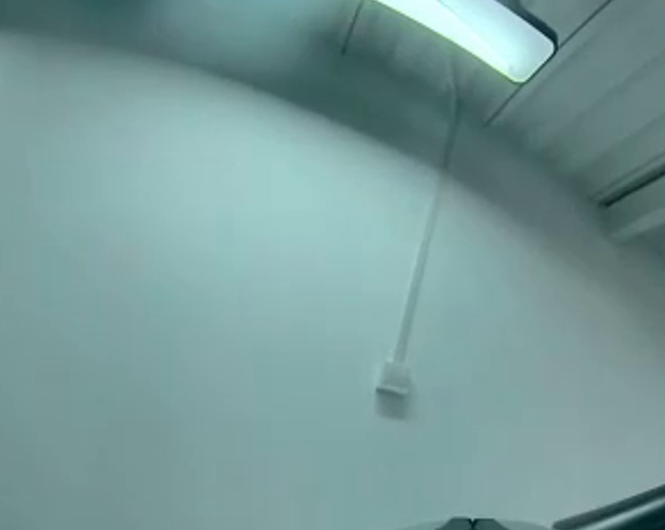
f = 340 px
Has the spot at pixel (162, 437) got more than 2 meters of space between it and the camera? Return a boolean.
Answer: false
